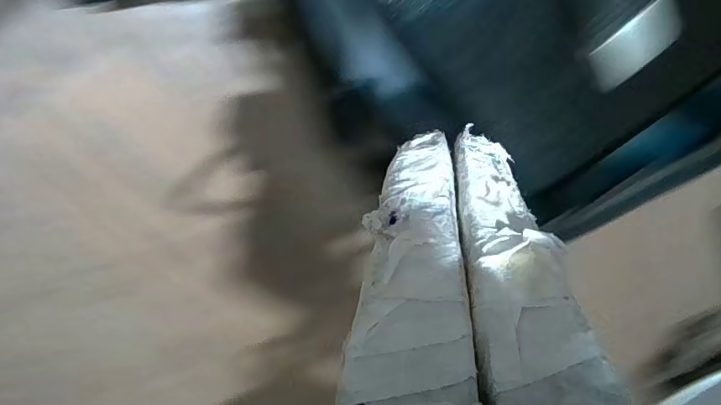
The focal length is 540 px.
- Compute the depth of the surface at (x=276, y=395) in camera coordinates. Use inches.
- Roughly 18.7 in
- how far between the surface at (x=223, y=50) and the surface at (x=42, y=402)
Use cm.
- Roughly 30.6 cm
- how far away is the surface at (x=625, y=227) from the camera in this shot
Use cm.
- Roughly 48.5 cm
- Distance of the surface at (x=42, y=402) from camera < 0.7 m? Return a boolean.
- True
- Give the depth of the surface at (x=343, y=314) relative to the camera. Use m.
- Roughly 0.456 m
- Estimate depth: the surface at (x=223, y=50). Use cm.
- Roughly 35.7 cm
